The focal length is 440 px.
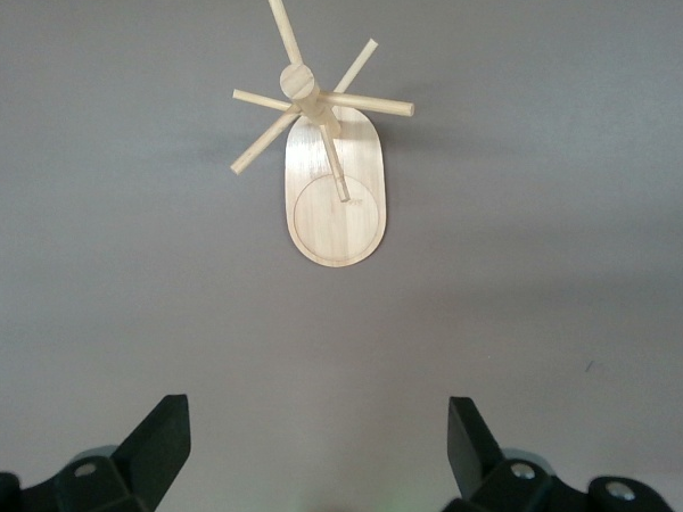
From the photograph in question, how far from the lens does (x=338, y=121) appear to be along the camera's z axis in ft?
1.92

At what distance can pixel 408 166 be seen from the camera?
59.9cm

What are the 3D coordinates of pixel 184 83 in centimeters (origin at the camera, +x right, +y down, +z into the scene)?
(-21.2, -23.4, 59.8)

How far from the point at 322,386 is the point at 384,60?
0.47m

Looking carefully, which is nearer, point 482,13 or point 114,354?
point 482,13

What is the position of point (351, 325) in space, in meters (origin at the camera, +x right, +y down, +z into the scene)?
(0.014, 0.101, 0.637)

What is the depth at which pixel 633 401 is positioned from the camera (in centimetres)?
63.2

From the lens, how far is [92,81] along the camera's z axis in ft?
1.98

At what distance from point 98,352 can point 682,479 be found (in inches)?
35.18

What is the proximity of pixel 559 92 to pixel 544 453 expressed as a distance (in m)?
0.52

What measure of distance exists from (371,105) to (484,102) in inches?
11.11

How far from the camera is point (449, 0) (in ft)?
1.85

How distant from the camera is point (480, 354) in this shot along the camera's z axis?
634 mm

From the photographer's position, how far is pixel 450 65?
576mm

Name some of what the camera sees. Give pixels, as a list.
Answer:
- rack (332, 206)

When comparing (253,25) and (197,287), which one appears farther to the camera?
(197,287)

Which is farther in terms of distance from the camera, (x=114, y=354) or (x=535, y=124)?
(x=114, y=354)

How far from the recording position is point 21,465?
701mm
